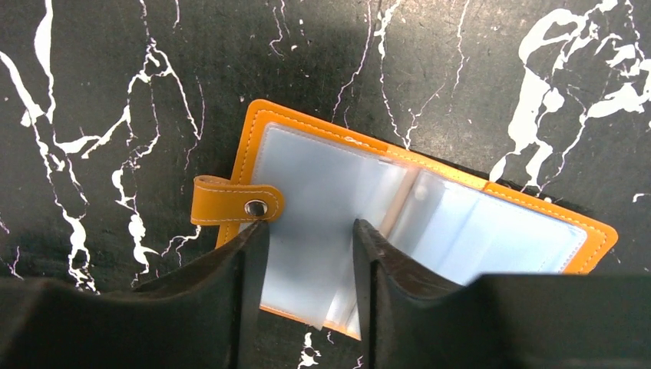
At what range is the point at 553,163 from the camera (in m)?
0.14

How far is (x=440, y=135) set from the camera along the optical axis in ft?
0.44

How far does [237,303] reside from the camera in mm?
87

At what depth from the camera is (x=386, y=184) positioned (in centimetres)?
14.2

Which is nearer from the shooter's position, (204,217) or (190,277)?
(190,277)

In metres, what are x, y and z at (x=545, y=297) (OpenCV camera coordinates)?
(0.022, 0.011, 0.033)

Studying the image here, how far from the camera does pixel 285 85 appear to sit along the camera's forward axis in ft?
0.43

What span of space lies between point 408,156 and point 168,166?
0.11 meters

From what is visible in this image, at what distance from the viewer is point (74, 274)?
180 millimetres

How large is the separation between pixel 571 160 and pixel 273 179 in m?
0.12

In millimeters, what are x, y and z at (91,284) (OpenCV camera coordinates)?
(-129, 53, 182)

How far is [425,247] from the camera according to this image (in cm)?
14.8

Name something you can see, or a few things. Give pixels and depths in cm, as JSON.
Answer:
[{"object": "orange card holder", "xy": [430, 181], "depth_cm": 13.9}, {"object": "pale blue-grey credit card", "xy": [307, 192], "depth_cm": 14.6}]

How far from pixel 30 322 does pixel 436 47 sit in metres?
0.13

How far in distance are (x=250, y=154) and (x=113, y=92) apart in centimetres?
6.3

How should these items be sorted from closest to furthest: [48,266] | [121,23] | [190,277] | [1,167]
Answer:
1. [190,277]
2. [121,23]
3. [1,167]
4. [48,266]

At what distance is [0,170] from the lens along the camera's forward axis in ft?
0.52
